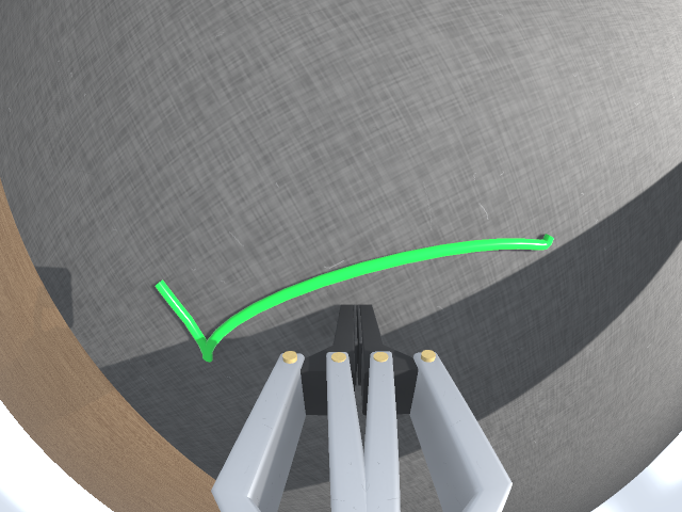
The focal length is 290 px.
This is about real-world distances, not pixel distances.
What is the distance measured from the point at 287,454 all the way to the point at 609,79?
226 millimetres

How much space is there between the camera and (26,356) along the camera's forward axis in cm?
113.0

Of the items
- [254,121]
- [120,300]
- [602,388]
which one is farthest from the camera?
[602,388]

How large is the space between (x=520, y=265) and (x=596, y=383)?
158mm

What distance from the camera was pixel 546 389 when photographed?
15.2cm

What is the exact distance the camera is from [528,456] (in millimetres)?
180

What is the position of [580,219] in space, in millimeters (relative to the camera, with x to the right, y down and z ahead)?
(125, -19, 117)

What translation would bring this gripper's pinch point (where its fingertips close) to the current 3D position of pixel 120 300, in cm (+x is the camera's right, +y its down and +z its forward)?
(-12.5, -0.7, -0.2)

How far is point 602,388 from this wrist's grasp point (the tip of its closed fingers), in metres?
0.234

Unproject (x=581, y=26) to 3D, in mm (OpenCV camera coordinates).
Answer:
(130, -124, 84)

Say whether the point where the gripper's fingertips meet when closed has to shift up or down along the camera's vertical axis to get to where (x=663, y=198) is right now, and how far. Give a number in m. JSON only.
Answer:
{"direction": "up", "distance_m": 0.071}

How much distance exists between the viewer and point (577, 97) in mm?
98

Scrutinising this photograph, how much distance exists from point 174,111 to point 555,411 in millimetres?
305

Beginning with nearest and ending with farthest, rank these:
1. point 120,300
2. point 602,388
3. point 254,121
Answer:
point 254,121 → point 120,300 → point 602,388

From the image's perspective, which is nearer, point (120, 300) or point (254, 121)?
point (254, 121)

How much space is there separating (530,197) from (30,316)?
2196 millimetres

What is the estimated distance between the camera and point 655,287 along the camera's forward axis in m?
0.133

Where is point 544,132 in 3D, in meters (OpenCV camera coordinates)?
(0.094, -0.057, 0.105)

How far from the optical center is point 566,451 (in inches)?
7.40

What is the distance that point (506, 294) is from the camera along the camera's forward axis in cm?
12.8

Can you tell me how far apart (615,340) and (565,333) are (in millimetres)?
71

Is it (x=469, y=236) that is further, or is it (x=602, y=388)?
(x=602, y=388)

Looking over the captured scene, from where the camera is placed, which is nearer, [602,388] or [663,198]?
[663,198]

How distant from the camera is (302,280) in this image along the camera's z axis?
0.124 m

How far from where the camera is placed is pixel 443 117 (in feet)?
0.341

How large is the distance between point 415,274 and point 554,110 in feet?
0.348

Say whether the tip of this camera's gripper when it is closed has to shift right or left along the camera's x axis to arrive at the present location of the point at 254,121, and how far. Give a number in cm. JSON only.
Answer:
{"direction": "left", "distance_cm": 4.1}
